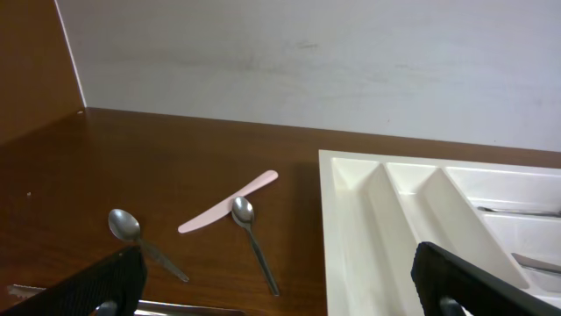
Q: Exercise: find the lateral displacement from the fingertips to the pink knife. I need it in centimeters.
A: Left: 7.9 cm.
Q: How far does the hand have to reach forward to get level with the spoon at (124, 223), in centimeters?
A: Approximately 18.4 cm.
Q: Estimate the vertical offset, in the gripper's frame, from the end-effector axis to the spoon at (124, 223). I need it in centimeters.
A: Down: 13.4 cm.
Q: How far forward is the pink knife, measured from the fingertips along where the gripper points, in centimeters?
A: Approximately 23.5 cm.
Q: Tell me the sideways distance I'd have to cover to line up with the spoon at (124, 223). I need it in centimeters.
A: Left: 17.8 cm.
